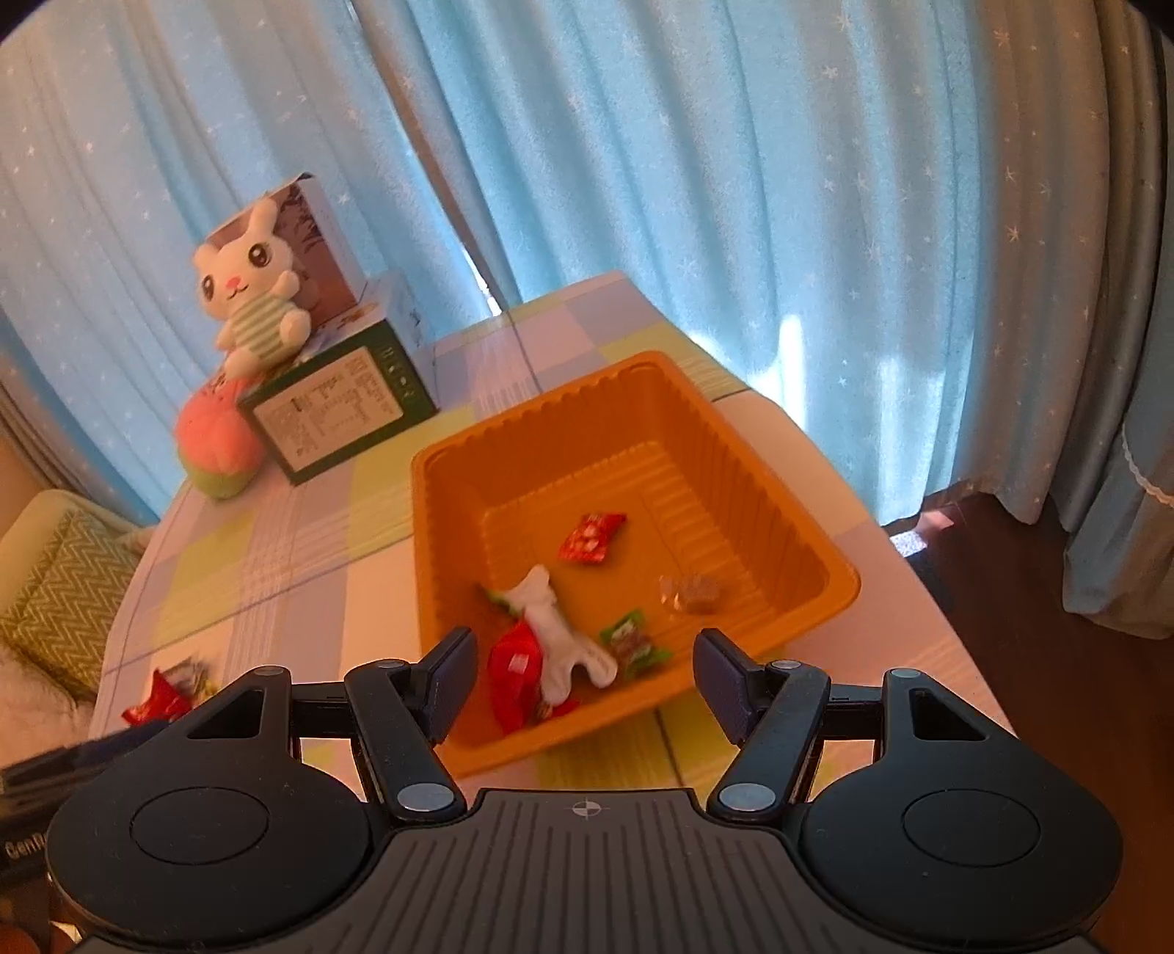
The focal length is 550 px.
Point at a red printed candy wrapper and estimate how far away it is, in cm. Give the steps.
Location: (588, 541)
Opposite edges: (577, 562), (603, 513)
Span in pixels = sqrt((603 - 577)**2 + (562 - 513)**2) = 55 px
True span ~ 3.7 cm
Distance = focal length * true span / span in pixels = 550 * 3.7 / 55 = 37.0 cm
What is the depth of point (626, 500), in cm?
40.7
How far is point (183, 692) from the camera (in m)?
0.384
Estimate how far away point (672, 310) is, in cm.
83.1
